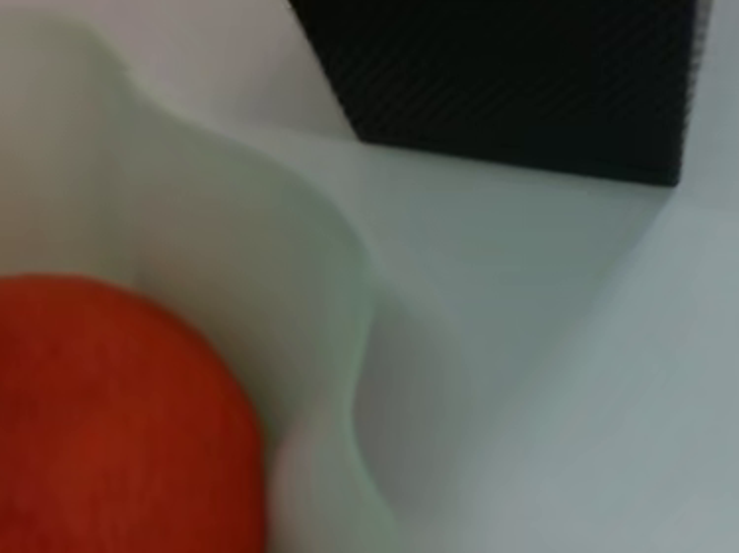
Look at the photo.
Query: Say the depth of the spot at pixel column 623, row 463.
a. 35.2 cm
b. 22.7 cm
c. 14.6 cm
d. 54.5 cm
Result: b
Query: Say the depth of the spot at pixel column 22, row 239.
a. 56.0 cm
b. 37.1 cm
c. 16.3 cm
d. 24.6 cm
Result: d
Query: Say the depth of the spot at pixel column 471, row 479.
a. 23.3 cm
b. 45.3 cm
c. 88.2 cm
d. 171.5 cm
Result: a
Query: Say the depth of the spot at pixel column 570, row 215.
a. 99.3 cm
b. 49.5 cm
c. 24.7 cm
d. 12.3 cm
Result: c
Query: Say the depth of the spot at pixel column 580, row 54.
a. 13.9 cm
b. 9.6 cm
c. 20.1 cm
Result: c
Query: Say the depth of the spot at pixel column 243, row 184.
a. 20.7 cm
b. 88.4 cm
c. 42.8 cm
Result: a
